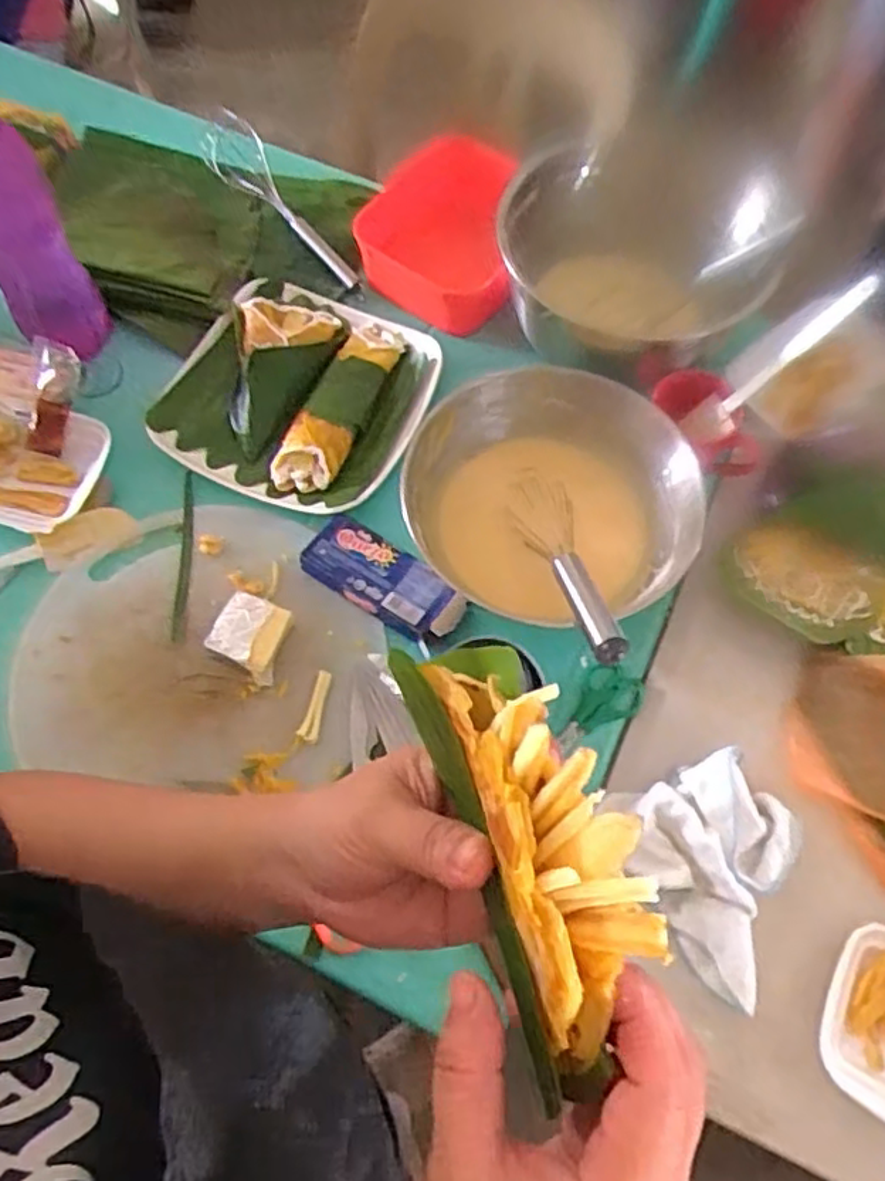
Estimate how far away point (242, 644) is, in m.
0.672
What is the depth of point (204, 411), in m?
0.792
